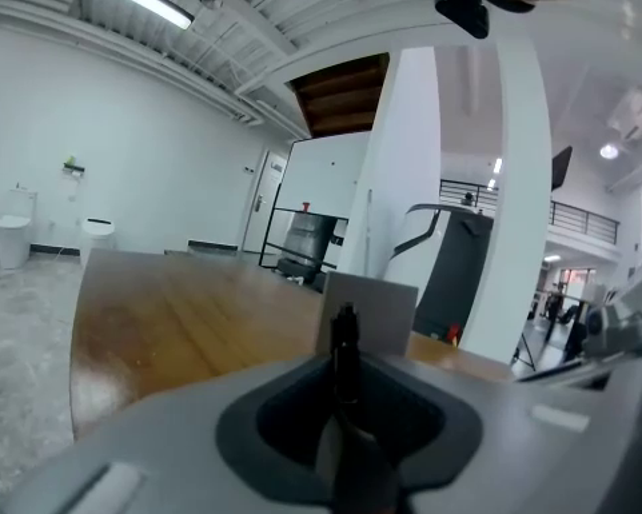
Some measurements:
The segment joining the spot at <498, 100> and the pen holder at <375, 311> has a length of 398 cm.
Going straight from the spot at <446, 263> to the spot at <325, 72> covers 226 cm.
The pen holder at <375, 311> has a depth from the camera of 13 cm.
